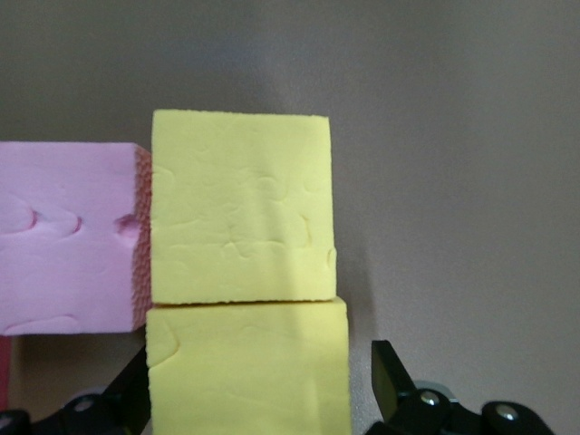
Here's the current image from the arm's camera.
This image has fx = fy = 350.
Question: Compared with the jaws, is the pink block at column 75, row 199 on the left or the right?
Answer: Left!

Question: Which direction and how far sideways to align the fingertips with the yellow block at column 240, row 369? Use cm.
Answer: Looks like 0.6 centimetres left.

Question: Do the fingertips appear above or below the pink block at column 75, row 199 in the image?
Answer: The fingertips appear below the pink block at column 75, row 199 in the image.

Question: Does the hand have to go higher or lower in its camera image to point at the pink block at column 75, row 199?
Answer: Go up to aim at the pink block at column 75, row 199.

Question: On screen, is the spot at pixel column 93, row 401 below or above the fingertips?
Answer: In the image, the spot at pixel column 93, row 401 is below the fingertips.

